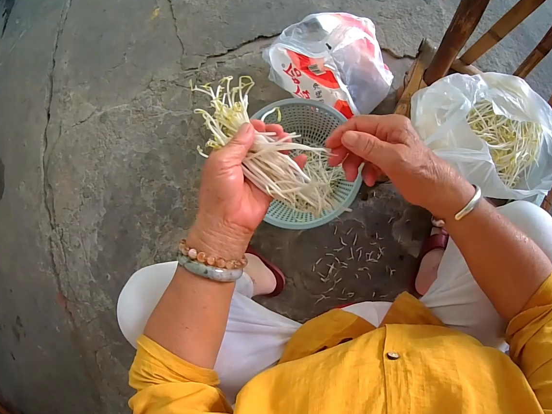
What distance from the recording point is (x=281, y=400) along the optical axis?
0.759ft

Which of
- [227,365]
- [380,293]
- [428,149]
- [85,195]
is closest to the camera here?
[428,149]

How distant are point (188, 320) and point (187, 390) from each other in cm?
7.4

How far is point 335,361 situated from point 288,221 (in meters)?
0.401

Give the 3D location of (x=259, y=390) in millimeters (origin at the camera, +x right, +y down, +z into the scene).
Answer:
(-16, 175, 245)

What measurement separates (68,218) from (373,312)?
963 millimetres

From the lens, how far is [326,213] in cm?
63.2

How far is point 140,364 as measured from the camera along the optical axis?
26.0 centimetres

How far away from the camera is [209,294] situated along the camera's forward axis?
0.278 meters

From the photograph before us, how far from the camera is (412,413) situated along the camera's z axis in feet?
0.618

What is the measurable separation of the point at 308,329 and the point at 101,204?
29.51 inches

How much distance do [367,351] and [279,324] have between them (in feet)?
0.606

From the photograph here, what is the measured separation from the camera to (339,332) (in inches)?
14.12

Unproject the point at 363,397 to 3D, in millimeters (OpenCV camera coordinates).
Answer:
(78, 164, 212)

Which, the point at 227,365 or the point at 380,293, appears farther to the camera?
the point at 380,293

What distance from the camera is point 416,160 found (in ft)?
0.780

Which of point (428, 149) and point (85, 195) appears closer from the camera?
point (428, 149)

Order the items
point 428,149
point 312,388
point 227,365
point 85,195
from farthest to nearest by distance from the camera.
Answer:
point 85,195 → point 227,365 → point 428,149 → point 312,388

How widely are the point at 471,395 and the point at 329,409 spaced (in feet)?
0.427

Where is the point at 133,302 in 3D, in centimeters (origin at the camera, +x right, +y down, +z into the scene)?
(-17.3, 11.3, 31.8)

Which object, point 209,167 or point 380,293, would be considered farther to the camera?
point 380,293

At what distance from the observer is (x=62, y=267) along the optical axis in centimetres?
84.3

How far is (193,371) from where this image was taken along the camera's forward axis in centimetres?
27.0
